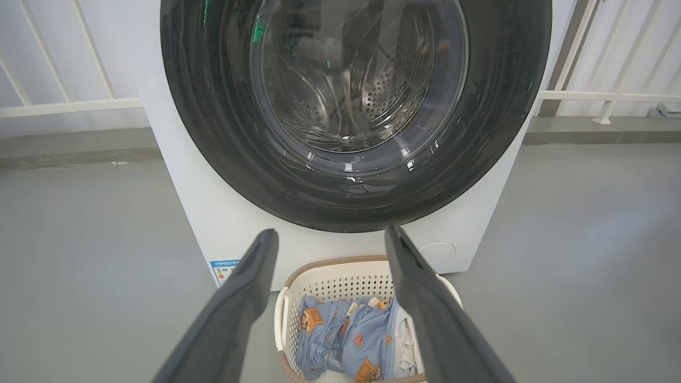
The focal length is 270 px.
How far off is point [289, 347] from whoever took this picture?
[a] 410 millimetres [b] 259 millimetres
[a] 410 millimetres

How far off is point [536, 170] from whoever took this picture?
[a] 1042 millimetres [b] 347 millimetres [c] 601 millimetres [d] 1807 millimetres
[a] 1042 millimetres

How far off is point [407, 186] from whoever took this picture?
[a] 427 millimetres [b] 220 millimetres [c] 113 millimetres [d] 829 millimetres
[a] 427 millimetres

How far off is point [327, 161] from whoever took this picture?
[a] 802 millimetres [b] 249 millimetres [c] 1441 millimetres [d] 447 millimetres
[d] 447 millimetres

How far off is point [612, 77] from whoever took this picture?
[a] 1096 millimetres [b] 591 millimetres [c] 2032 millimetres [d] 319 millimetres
[a] 1096 millimetres

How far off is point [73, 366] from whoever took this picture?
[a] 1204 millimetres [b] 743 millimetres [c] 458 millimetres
[c] 458 millimetres

